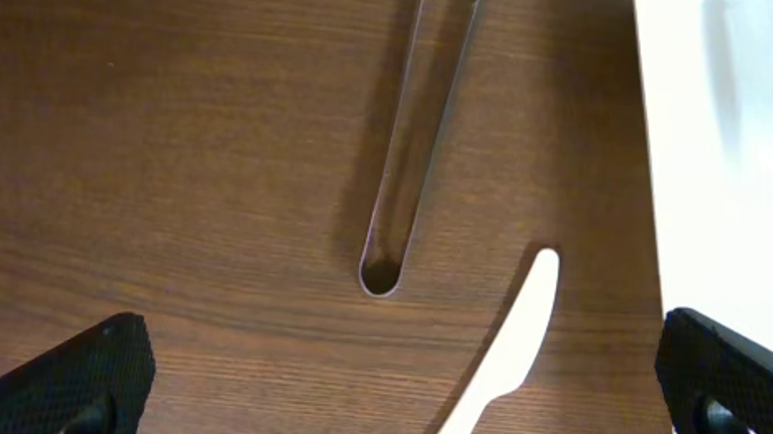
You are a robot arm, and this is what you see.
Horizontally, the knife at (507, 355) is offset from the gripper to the right.
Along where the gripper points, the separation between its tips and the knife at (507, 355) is 129 mm.
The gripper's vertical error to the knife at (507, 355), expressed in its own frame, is 142 mm down.
